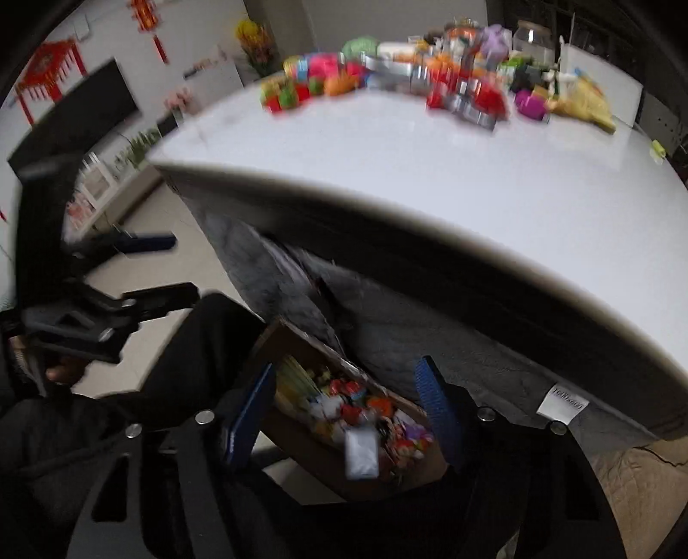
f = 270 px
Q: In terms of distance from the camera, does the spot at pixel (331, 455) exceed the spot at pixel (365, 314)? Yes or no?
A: yes
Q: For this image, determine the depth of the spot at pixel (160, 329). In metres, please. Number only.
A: 1.069
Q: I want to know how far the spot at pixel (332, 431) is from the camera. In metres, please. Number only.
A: 0.577
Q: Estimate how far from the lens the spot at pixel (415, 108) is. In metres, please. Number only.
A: 0.160
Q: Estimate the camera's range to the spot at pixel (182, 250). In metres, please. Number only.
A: 1.307
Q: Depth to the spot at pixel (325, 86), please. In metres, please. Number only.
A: 0.189
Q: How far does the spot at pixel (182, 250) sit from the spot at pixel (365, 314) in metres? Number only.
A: 1.471
